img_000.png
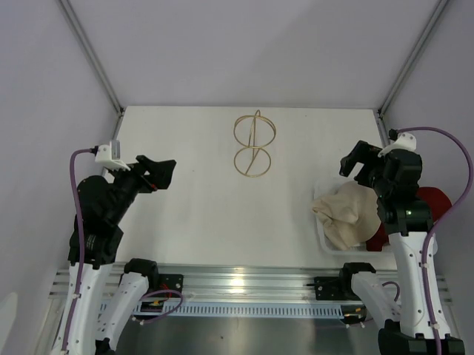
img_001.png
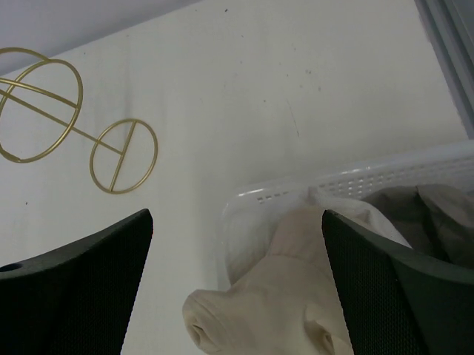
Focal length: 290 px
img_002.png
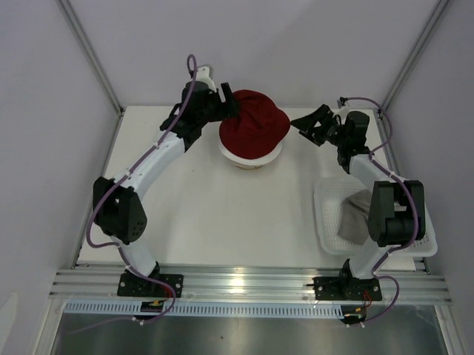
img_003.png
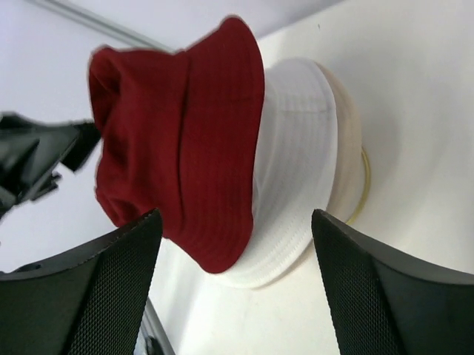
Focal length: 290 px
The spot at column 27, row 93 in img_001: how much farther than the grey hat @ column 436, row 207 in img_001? approximately 14.9in
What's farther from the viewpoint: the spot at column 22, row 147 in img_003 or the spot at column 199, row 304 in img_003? the spot at column 199, row 304 in img_003
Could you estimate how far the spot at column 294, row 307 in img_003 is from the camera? approximately 15.1in
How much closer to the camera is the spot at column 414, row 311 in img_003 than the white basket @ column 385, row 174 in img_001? 9.5in
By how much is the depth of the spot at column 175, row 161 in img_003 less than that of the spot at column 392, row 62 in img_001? 8.2in
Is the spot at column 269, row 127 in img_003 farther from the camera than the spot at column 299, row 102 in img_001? no
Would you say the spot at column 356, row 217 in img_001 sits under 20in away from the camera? yes
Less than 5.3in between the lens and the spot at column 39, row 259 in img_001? yes
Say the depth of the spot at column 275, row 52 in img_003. approximately 21.8in
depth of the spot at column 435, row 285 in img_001 approximately 2.5in
